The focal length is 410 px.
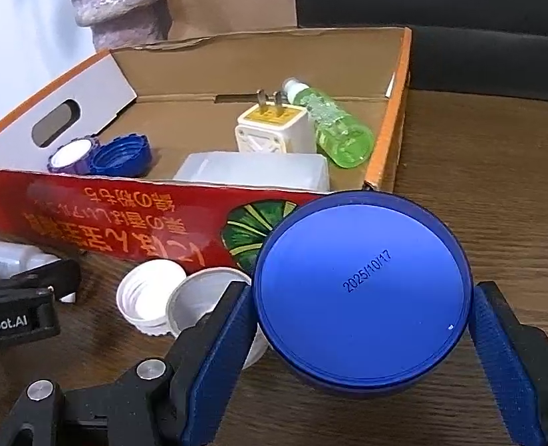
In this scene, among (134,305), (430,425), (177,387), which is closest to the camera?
(177,387)

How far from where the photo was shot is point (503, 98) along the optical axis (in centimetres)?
32.3

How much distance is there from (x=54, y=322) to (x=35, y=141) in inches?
9.42

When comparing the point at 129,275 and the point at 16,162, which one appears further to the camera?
the point at 16,162

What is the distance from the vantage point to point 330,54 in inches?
13.06

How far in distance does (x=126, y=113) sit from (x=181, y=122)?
0.089 metres

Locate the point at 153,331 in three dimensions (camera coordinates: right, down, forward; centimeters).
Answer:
(-6.3, 5.5, 19.7)

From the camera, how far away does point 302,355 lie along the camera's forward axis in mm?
106

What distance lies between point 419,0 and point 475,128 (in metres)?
0.129

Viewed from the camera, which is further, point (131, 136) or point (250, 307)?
point (131, 136)

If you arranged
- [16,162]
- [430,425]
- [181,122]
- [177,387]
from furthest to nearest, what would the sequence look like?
[181,122] > [16,162] > [430,425] > [177,387]

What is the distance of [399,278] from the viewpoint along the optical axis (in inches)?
4.48

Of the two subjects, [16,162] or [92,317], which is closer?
[92,317]

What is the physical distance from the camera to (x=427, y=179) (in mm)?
254

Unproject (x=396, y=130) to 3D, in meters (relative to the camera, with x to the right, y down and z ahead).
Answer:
(0.059, -0.045, 0.189)

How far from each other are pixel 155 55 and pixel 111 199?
0.852 ft

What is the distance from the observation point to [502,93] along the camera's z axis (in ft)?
1.062

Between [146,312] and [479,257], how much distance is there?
0.174 meters

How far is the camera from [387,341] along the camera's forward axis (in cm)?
10.4

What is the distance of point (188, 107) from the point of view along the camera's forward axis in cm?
40.3

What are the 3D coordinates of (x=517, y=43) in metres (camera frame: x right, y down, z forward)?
(0.212, -0.159, 0.290)

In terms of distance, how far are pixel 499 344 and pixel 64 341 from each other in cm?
21.6

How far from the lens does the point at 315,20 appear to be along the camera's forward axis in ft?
1.175
